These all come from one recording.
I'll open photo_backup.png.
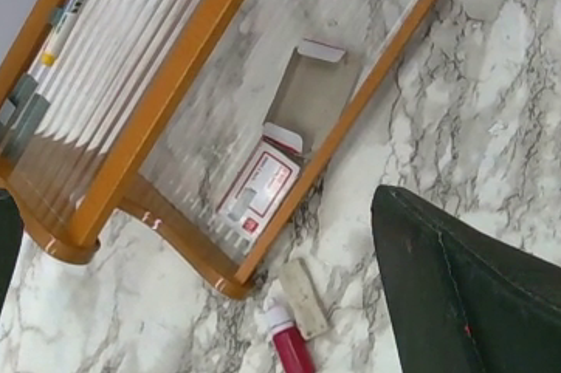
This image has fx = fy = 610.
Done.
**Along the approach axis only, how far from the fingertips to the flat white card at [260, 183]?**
17.3 cm

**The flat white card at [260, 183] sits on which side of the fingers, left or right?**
Right

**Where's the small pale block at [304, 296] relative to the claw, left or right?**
Right

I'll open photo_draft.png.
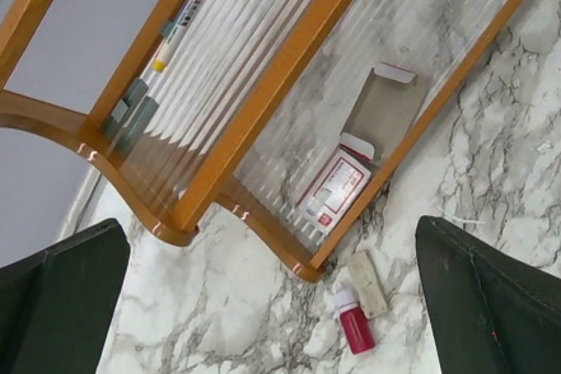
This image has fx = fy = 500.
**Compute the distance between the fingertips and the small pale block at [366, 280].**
28.3 cm

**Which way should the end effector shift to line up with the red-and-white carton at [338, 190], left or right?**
Right

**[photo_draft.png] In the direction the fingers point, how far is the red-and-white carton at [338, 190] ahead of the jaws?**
17.7 cm

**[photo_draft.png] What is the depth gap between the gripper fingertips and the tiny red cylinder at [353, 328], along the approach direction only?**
7.5 cm

